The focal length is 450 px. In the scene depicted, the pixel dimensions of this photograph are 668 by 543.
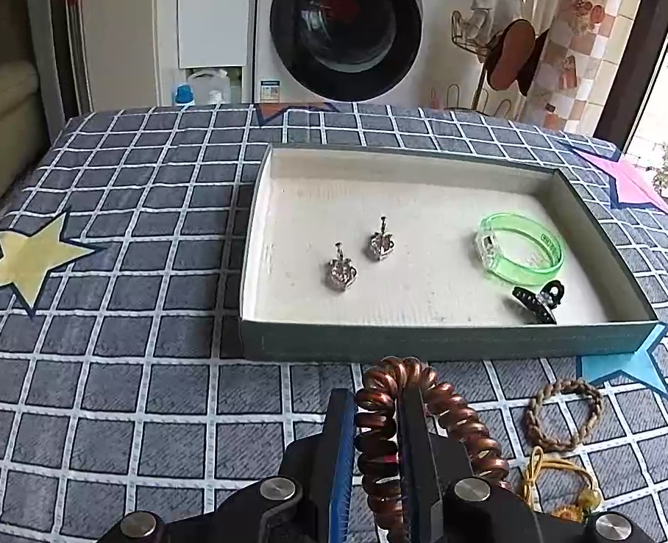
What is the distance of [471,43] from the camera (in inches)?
51.37

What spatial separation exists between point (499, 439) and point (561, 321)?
118 mm

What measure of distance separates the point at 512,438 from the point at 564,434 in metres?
0.04

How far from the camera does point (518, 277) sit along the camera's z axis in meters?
0.33

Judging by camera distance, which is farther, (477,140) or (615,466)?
(477,140)

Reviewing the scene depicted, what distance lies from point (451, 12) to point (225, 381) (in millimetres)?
1487

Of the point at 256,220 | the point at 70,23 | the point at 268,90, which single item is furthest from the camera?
the point at 268,90

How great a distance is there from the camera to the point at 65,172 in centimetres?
41.8

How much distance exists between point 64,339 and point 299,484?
0.860 feet

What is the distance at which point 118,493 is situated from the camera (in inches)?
7.92

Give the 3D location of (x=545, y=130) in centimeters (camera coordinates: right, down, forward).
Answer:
(29.8, -20.5, 57.8)

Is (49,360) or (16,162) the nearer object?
(49,360)

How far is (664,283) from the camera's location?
0.35 meters

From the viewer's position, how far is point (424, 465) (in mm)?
81

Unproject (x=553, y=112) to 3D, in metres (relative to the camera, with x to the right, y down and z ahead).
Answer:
(0.598, -0.446, 1.098)

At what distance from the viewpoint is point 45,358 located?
0.842ft

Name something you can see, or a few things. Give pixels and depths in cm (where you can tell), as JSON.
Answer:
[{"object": "yellow cord bracelet", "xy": [557, 481]}, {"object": "brown coil hair tie", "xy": [384, 430]}, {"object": "washing machine", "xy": [351, 3], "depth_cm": 121.2}, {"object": "grey-green tray", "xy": [432, 345], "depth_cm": 26.6}]

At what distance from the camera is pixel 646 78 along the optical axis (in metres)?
1.02
